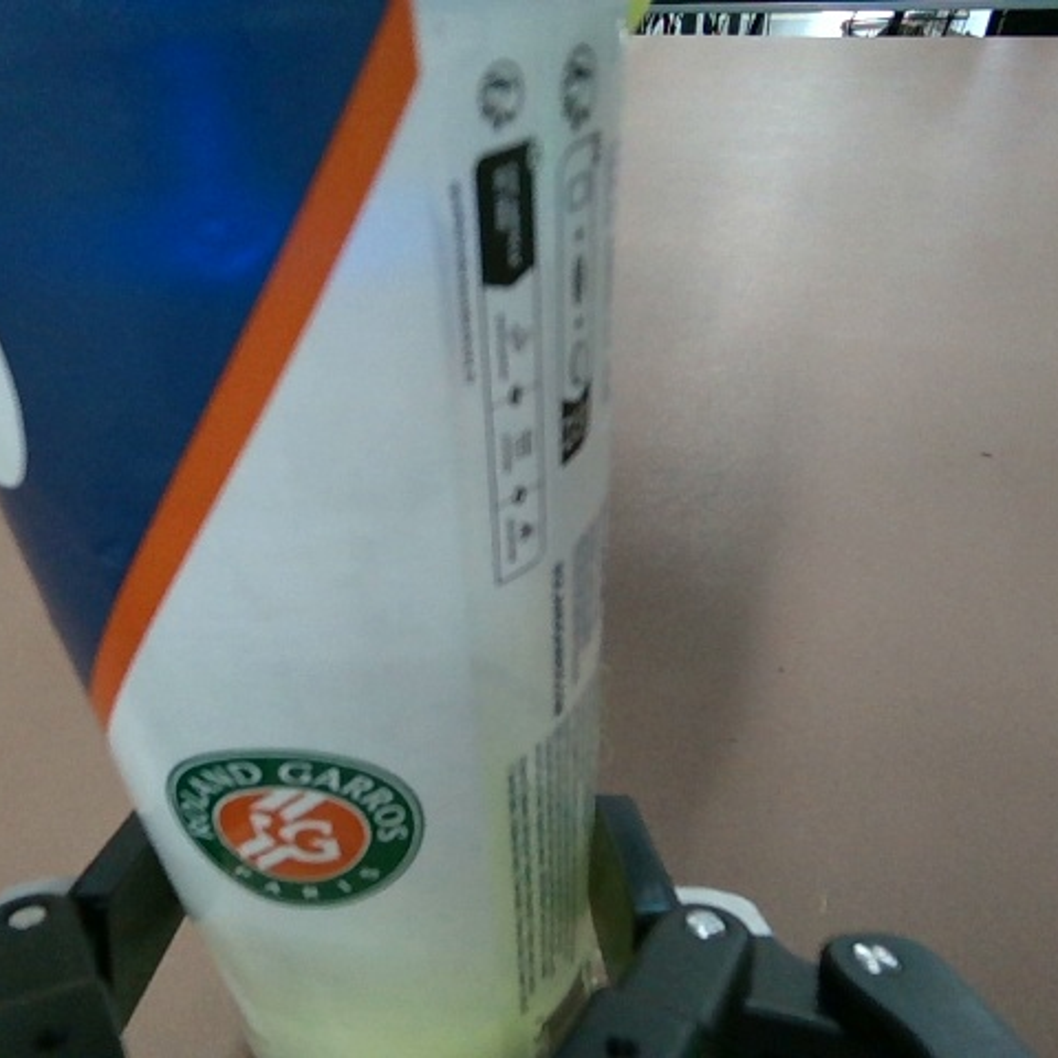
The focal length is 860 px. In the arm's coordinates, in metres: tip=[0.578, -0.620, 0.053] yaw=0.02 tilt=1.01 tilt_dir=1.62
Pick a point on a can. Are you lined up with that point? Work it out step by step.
Can: pixel (254, 270)
Where the gripper would land if it went straight down: (416, 989)
Offset right in the image ≈ 0.002 m
Offset up in the image ≈ -0.020 m, ignoring height (the point only appears above the landing spot because of the viewpoint)
Image right, in the arm's axes = (cos(yaw), sin(yaw)) = (cos(0.02), sin(0.02)) = (1.000, 0.020)
Image up, in the arm's axes = (-sin(yaw), cos(yaw)) = (-0.020, 1.000)
Move = offset right · image right + offset up · image up = 0.002 · (1.000, 0.020) + (-0.020) · (-0.020, 1.000) = (0.002, -0.020) m
Goal = tip + move = (0.578, -0.620) + (0.002, -0.020) = (0.580, -0.640) m
Distance to move = √(0.002² + (-0.020)²) = 0.02010 m
Lined up (within 0.02 m)? 0.02010 ≥ 0.02, so no
